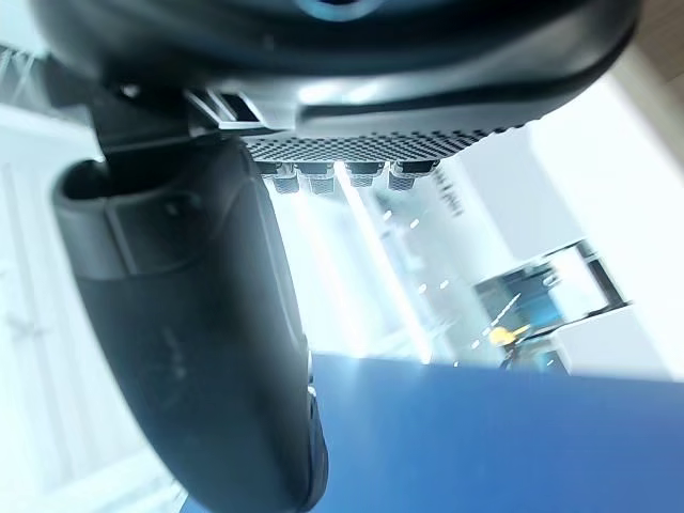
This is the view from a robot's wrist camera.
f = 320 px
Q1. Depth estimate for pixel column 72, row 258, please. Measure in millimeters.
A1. Estimated at 47 millimeters.

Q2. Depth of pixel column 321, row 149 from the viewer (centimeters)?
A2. About 7.9 centimeters from the camera.

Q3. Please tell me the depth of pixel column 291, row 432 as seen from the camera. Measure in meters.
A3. Its depth is about 0.071 meters.

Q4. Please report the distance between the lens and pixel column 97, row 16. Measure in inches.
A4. Its depth is about 1.6 inches.

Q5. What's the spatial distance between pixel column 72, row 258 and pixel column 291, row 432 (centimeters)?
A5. Roughly 5.3 centimeters.

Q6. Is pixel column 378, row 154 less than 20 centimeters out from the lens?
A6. Yes.

